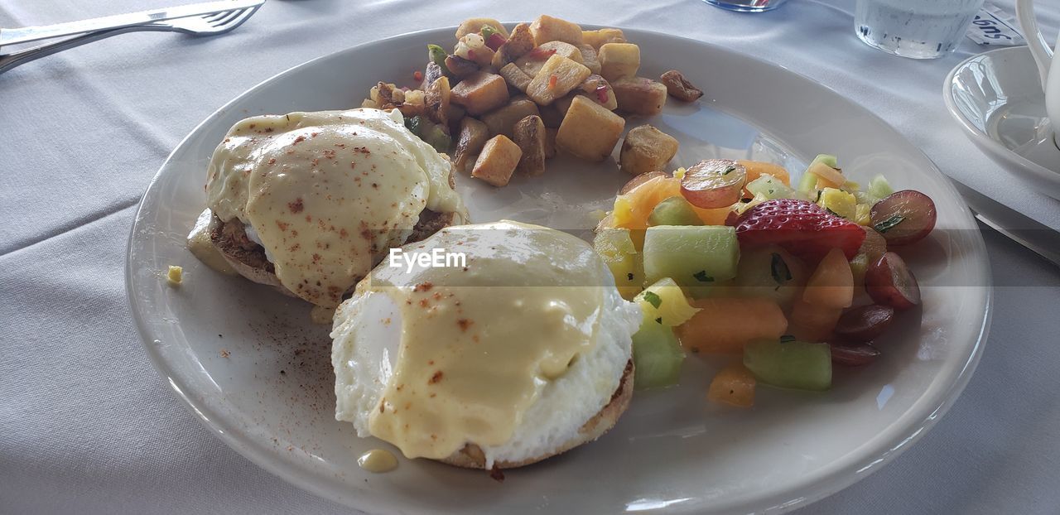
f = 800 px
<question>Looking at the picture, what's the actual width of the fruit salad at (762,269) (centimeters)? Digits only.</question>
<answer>8.7</answer>
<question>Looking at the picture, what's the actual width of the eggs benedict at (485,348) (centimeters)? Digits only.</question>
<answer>7.6</answer>
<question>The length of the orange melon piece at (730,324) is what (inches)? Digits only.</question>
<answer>1.3</answer>
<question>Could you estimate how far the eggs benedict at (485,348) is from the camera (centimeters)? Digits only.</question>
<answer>19.0</answer>
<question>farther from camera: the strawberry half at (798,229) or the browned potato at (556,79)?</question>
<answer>browned potato</answer>
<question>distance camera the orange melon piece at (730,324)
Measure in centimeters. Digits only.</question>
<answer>23.4</answer>
